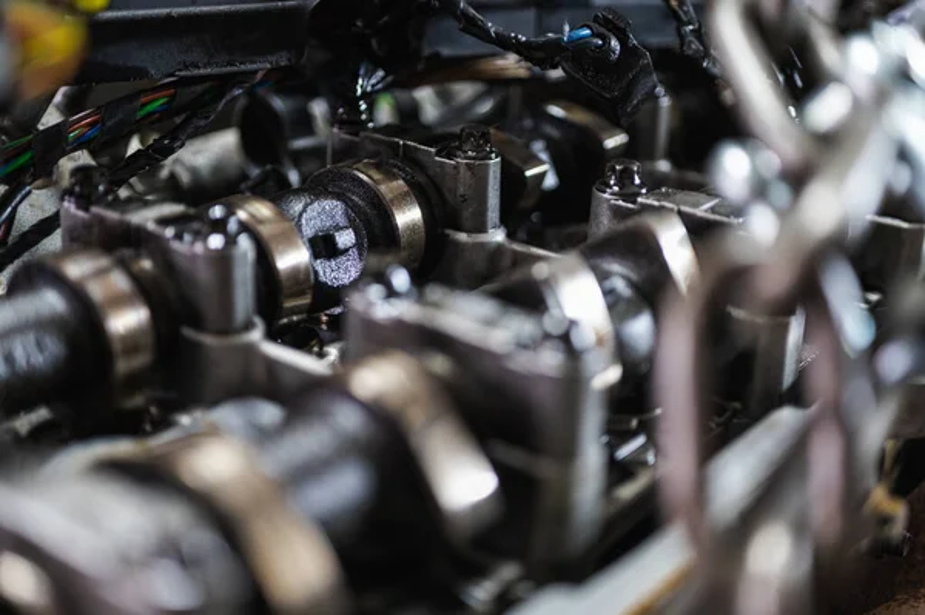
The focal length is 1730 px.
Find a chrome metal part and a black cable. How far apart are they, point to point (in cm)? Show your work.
Chrome metal part: at (278, 252), depth ≈ 50.3 cm
Black cable: at (176, 136), depth ≈ 58.4 cm
Difference in the image plane ≈ 6.0 cm
Depth difference = 58.4 − 50.3 = 8.1 cm
Distance = √(difference in the image plane² + depth difference²) = √(6.0² + 8.1²) = 10.1 cm
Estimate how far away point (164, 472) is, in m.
0.374
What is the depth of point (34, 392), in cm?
44.9
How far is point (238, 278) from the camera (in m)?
0.461
